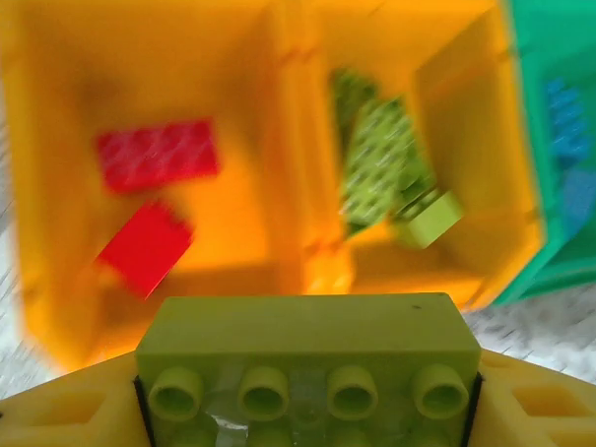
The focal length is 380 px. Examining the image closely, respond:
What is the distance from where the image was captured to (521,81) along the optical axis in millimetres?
203

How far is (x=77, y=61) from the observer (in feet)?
0.661

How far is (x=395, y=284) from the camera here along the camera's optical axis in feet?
0.807

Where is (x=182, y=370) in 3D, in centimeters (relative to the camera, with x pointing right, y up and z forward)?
(-2.1, -2.7, 6.9)

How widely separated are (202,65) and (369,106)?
0.101 m

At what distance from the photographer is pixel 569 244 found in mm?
271

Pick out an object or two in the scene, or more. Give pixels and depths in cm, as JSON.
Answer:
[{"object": "green bin", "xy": [532, 78], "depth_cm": 20.5}, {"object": "lime green lego", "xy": [305, 329], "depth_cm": 7.2}]

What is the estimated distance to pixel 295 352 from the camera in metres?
0.067

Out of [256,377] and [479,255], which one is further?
[479,255]

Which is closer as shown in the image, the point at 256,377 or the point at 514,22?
the point at 256,377

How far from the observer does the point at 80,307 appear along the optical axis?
174 millimetres

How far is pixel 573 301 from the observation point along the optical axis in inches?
11.93

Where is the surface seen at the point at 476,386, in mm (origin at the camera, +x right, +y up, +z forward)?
(33, -30, 70)

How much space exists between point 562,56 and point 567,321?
20.1 centimetres

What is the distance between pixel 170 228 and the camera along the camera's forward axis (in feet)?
0.649

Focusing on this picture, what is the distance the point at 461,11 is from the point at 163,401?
226 mm

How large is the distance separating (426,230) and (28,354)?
0.238 meters
